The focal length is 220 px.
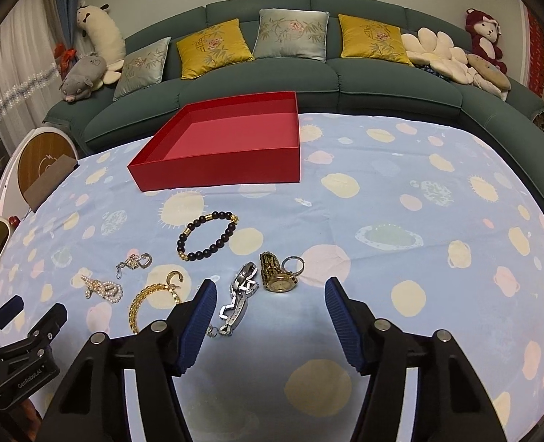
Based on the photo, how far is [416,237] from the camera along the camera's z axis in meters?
0.198

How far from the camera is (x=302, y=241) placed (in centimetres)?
21.3

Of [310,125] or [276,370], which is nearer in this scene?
[276,370]

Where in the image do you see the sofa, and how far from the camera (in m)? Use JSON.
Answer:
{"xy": [378, 81], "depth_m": 0.743}

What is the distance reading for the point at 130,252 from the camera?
0.226 m

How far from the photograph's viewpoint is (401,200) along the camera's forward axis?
0.234m

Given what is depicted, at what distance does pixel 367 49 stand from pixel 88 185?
4.496 feet

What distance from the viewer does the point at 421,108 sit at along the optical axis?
75.9cm

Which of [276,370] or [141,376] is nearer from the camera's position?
[141,376]

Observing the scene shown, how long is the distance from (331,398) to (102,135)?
139.2cm

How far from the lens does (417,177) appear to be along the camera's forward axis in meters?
0.258

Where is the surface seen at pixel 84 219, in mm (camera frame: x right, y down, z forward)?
(-319, -4, 284)

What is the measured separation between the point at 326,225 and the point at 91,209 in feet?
1.243

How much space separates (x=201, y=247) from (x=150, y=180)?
0.146 metres

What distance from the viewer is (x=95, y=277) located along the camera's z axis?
20.5cm

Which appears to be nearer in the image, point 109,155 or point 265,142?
point 265,142

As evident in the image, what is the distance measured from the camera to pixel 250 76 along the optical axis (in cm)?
82.1

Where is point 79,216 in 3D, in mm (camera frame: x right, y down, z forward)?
(-344, -8, 290)
